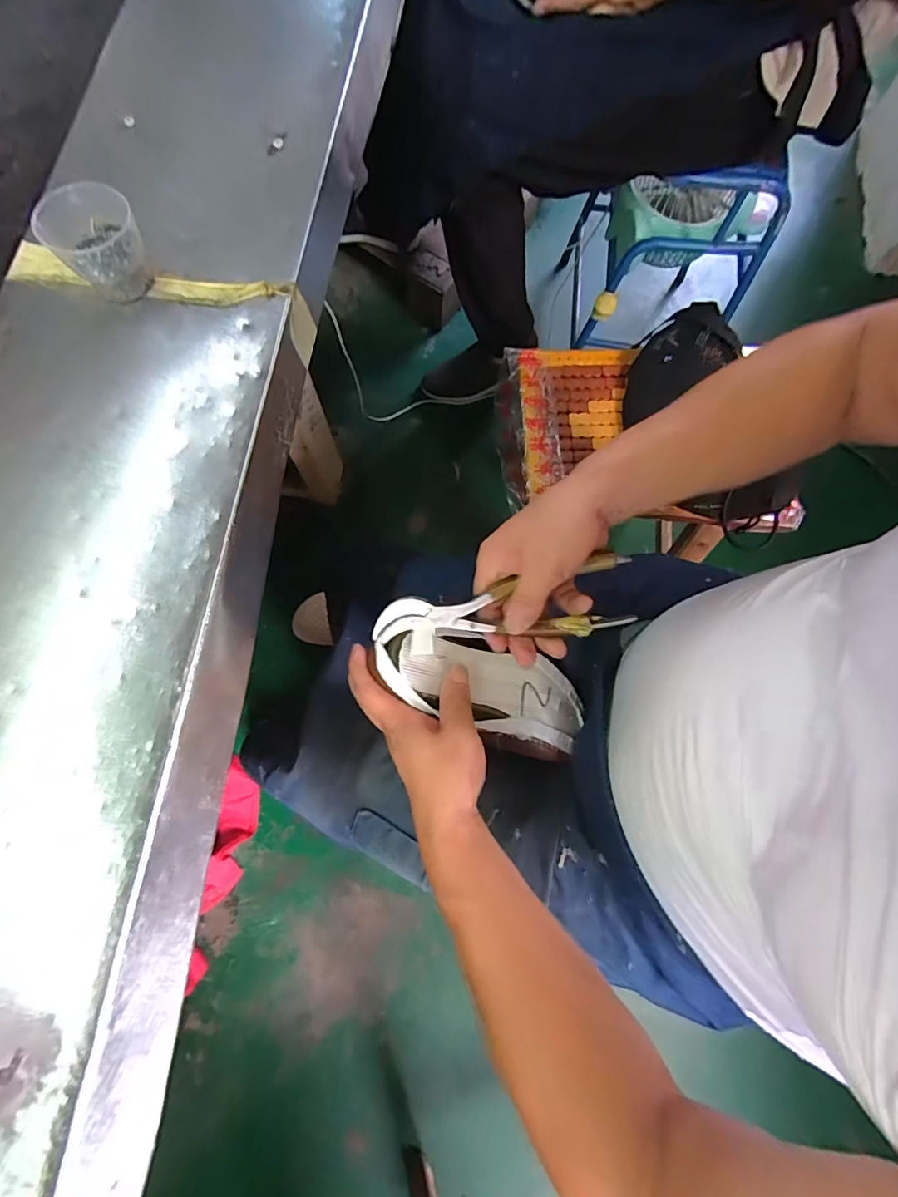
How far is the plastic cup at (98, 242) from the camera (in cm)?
36.3
